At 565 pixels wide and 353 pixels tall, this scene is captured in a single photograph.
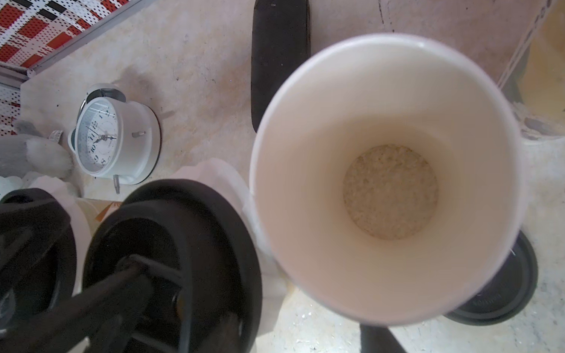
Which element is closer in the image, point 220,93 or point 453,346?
point 453,346

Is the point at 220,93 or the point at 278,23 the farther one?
the point at 220,93

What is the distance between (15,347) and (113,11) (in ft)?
1.996

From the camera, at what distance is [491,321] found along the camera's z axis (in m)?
0.184

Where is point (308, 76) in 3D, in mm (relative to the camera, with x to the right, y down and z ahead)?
(11, -37, 103)

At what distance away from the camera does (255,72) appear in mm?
277

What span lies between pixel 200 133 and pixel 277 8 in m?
0.172

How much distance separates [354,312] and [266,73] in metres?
0.241

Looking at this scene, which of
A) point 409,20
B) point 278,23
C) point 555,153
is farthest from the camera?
point 278,23

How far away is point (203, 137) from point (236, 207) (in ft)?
0.878

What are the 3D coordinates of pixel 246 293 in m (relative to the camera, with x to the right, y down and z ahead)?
(-0.014, 0.043, 0.098)

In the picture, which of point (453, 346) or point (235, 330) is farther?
point (453, 346)

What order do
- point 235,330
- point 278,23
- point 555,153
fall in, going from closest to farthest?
1. point 235,330
2. point 555,153
3. point 278,23

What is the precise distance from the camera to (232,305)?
9.8 centimetres

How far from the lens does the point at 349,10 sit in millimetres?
274

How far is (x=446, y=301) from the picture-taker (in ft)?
0.230

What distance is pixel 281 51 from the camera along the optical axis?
267mm

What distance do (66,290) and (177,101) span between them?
0.891 feet

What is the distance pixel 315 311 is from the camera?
259mm

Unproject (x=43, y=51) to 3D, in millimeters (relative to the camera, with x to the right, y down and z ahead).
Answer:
(-515, -249, 594)

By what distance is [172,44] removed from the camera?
392 millimetres

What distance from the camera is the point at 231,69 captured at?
0.339 meters

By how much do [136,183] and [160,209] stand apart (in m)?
0.341
